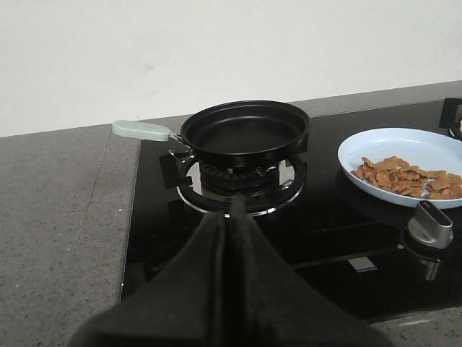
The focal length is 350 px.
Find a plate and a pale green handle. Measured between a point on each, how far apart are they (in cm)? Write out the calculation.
Plate: at (432, 151), depth ≈ 51.6 cm
Pale green handle: at (140, 130), depth ≈ 40.2 cm
Offset in the image plane ≈ 39.4 cm
Depth offset = 51.6 - 40.2 = 11.4 cm
Total distance = √(offset in the image plane² + depth offset²) = √(39.4² + 11.4²) = 41.0 cm
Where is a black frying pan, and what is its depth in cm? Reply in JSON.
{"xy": [255, 133], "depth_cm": 49.1}
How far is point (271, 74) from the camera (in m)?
0.72
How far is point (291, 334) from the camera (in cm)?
5.6
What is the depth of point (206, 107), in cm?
73.0
